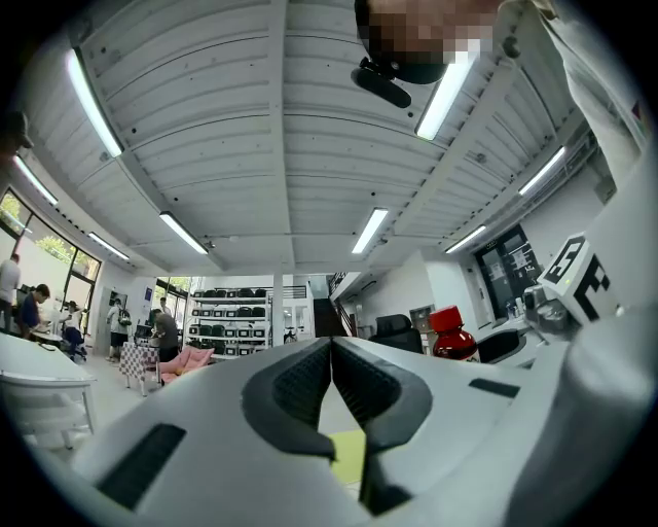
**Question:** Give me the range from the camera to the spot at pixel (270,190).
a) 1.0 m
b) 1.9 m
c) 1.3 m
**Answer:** b) 1.9 m

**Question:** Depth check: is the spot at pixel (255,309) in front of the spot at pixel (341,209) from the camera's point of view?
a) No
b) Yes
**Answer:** a) No

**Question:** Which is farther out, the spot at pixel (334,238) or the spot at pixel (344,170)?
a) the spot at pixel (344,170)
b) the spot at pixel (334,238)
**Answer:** b) the spot at pixel (334,238)

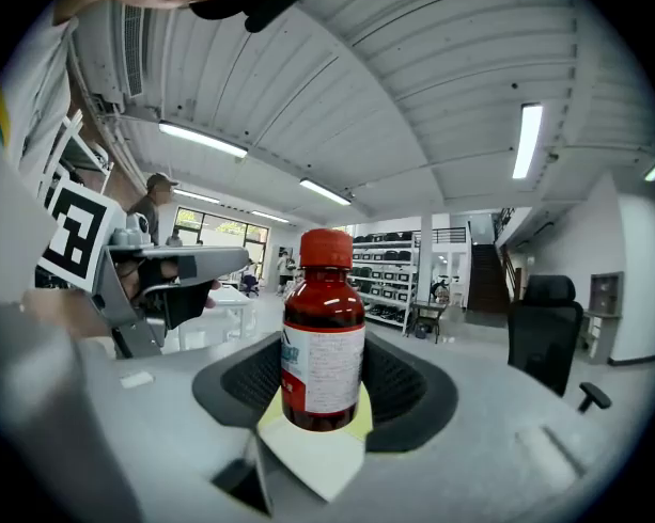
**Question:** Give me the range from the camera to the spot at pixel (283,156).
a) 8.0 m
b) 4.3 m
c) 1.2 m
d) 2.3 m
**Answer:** d) 2.3 m

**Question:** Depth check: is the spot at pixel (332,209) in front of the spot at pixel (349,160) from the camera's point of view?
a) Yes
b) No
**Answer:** b) No

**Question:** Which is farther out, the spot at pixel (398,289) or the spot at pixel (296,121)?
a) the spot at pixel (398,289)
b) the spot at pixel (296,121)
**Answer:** a) the spot at pixel (398,289)

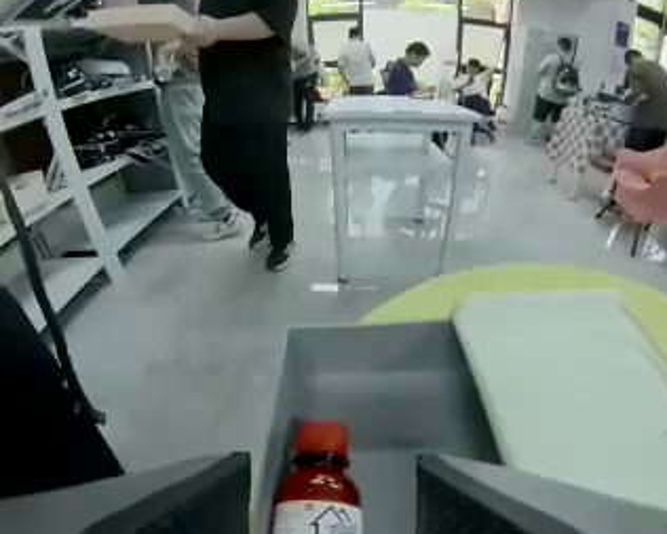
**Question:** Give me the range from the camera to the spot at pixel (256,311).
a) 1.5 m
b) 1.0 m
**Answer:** a) 1.5 m

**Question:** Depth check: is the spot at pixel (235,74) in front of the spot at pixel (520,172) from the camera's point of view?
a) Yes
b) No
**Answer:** a) Yes

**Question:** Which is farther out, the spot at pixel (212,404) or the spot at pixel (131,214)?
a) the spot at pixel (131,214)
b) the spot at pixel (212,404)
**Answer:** a) the spot at pixel (131,214)

